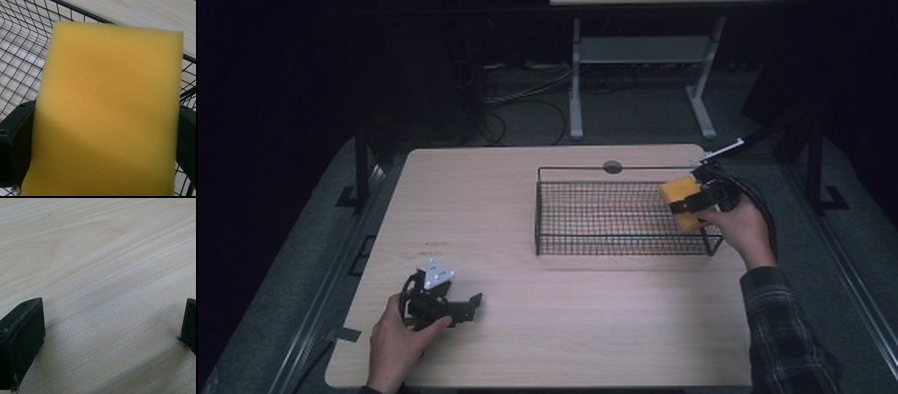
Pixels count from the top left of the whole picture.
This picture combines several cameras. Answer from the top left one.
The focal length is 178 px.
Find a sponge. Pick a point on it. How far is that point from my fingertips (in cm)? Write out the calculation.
Where the fingertips would meet: at (96, 111), depth ~ 11.2 cm
Sponge: at (110, 101), depth ~ 8.2 cm
Forward = object depth - fingertip depth = 8.2 - 11.2 = -3.0 cm
Right of the fingertips ~ 0.4 cm
Down from the fingertips ~ -0.7 cm
Distance = sqrt(forward**2 + right**2 + down**2) = sqrt((-3.0)**2 + 0.4**2 + (-0.7)**2) = 3.1 cm
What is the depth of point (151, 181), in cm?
7.7
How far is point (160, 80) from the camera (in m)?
0.08
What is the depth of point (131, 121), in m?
0.08
